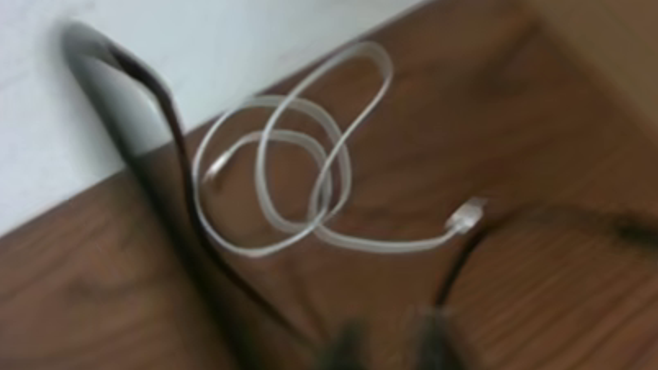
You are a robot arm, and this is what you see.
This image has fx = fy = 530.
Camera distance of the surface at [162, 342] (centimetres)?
35.2
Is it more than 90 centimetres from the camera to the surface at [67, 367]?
No.
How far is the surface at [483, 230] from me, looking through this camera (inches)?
13.0
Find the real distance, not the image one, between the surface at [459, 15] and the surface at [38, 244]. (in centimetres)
36.1
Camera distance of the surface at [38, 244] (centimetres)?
40.9
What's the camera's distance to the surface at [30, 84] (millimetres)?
329
